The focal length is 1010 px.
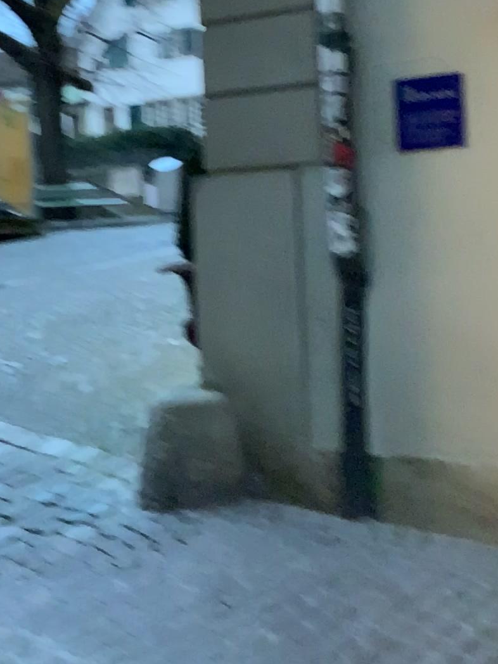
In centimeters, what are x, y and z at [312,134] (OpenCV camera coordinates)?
(25, -79, 400)

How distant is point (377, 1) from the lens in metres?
3.80

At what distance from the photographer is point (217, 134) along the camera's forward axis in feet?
13.9

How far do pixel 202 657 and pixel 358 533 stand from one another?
1073 mm

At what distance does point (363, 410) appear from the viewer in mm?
4033

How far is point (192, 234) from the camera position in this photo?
4.38m

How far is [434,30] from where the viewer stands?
12.1 feet

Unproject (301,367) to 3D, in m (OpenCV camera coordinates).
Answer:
(0.22, 0.14, 4.14)

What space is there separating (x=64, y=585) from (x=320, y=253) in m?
1.56

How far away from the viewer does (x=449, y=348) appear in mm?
3839

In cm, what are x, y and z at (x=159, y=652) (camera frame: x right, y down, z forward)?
(-25, 88, 294)

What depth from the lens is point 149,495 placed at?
13.5ft

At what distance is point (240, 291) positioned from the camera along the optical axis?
13.9 ft

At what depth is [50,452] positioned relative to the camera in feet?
15.7
